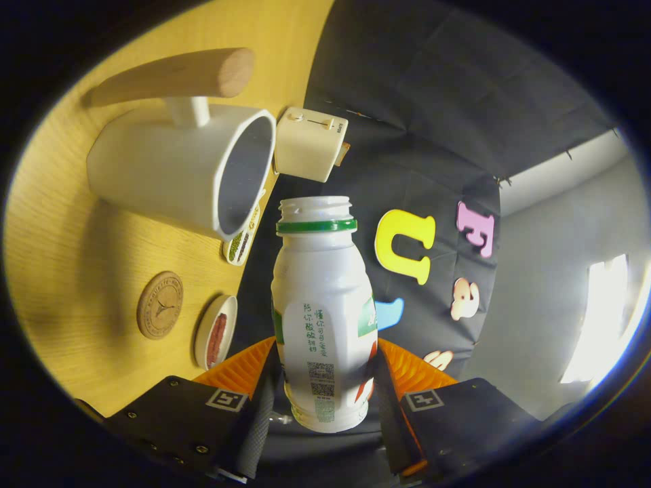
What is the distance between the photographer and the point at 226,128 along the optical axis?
0.078m

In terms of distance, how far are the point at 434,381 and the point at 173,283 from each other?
285 millimetres

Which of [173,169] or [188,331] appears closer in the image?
[173,169]

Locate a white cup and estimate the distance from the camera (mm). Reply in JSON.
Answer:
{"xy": [182, 169], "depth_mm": 78}

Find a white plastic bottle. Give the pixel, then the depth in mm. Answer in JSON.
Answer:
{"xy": [324, 305], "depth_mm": 85}

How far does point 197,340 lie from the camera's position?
316 mm

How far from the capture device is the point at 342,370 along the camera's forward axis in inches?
3.47

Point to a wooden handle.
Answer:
(175, 78)

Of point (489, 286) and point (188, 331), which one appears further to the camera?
point (489, 286)

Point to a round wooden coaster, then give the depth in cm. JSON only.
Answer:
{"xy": [159, 305], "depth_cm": 19.5}

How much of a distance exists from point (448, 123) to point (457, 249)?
2.275 ft

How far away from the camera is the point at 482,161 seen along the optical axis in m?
0.899

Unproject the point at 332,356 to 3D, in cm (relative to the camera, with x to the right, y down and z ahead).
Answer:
(0.3, 5.8, 8.7)

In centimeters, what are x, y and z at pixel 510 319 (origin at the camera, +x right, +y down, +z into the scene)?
(147.6, 67.0, 119.9)

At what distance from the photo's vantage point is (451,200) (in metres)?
0.975

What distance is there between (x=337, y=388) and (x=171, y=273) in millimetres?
234

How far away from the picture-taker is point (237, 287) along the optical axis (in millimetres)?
619

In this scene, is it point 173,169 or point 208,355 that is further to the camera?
point 208,355

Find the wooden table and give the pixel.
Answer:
[73,271]

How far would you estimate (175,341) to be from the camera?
0.824ft

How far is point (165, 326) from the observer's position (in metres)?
0.208

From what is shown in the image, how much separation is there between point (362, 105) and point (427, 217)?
661 millimetres

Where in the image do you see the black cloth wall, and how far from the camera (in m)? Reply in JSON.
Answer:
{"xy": [432, 135], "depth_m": 0.865}
